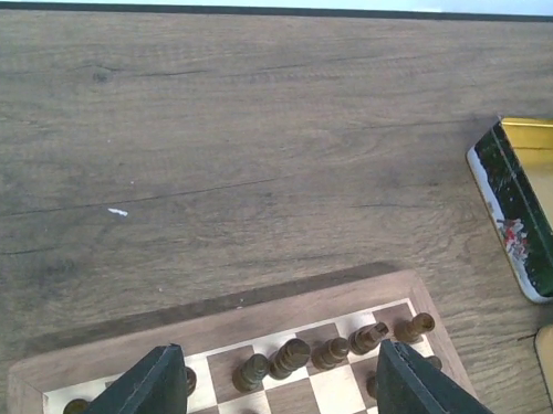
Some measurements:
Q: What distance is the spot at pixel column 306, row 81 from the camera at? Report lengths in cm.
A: 45.9 cm
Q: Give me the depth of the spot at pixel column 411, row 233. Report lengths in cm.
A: 38.8 cm
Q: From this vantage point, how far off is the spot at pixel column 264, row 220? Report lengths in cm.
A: 36.3 cm
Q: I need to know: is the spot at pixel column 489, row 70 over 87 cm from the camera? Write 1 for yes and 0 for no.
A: 0
